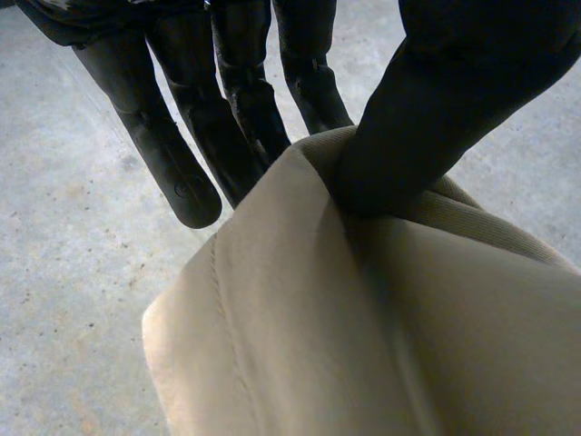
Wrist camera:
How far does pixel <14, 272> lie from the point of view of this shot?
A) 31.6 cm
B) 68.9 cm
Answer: B
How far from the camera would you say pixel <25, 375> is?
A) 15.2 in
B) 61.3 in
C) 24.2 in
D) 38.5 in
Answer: C
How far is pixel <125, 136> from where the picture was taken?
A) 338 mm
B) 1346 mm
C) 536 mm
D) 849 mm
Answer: D
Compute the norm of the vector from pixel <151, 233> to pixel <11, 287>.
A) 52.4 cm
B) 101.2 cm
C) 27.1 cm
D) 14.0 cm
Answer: C
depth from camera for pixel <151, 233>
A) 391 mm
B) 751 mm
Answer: B
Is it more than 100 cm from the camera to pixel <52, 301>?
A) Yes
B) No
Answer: B
